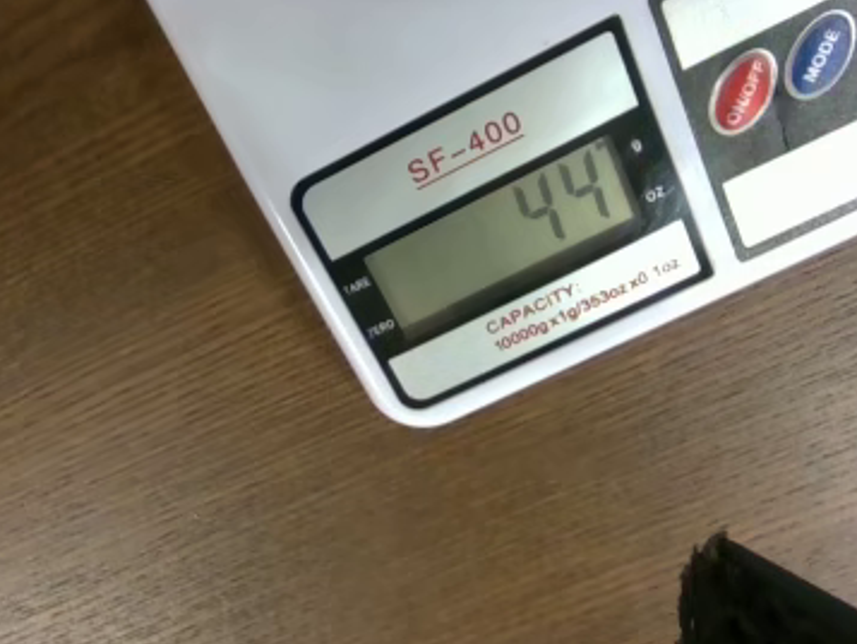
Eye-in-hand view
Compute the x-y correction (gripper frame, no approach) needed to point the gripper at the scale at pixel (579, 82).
4.6 centimetres right and 4.5 centimetres up.
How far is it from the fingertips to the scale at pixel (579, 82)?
About 9.9 centimetres.
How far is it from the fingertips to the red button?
About 11.7 centimetres.
